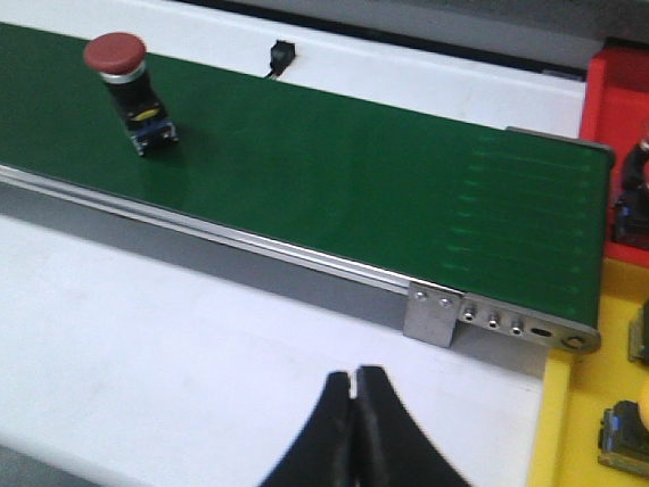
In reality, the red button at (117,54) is 37 millimetres wide.
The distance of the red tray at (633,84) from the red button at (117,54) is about 456 millimetres.
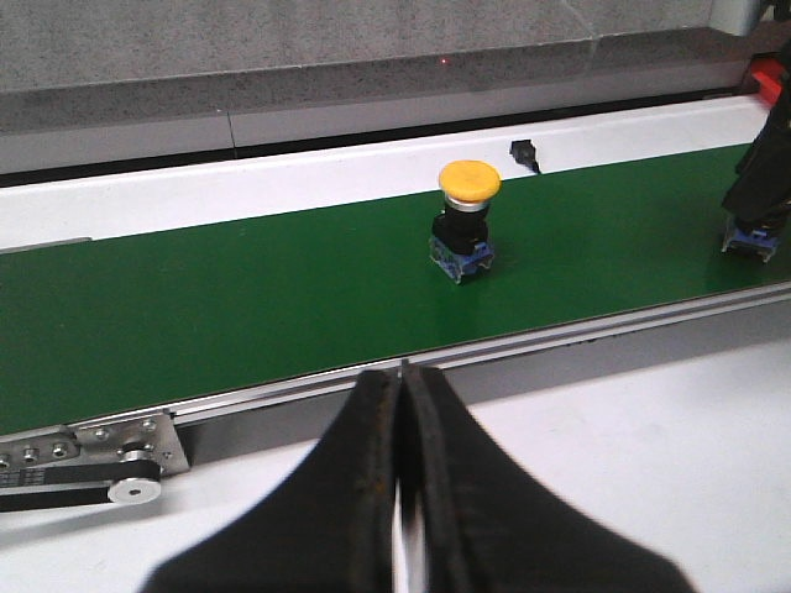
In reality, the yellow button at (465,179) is 35 millimetres wide.
